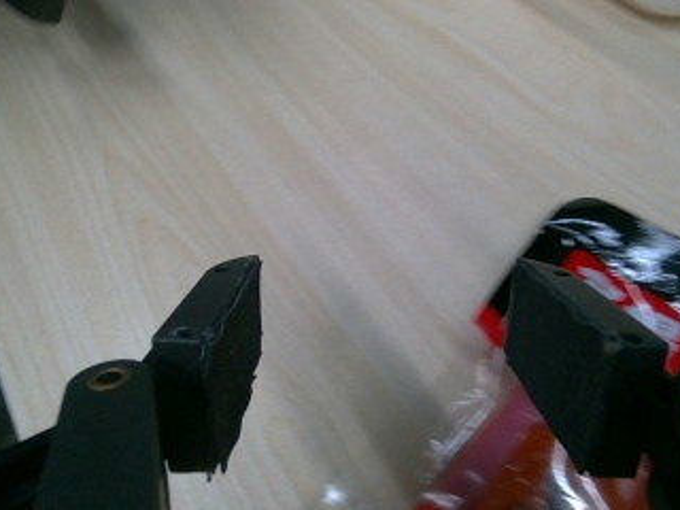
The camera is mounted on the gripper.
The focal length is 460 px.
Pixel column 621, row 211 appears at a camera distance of 6 inches.
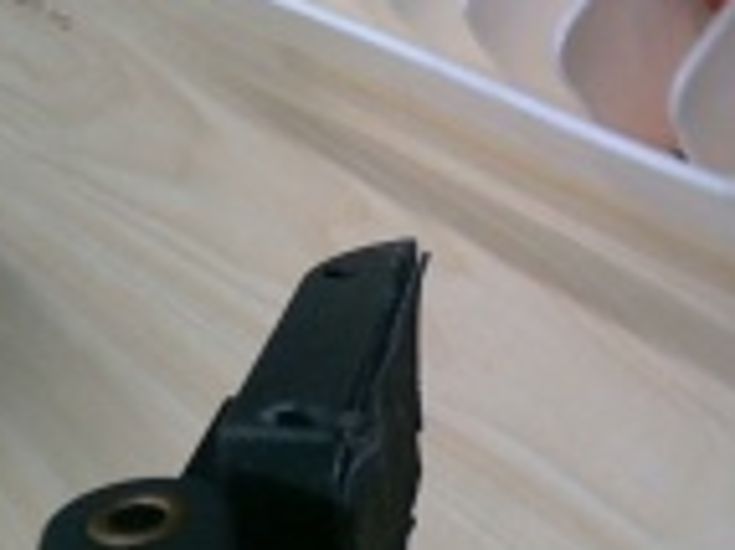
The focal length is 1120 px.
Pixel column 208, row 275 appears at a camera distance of 13 inches.
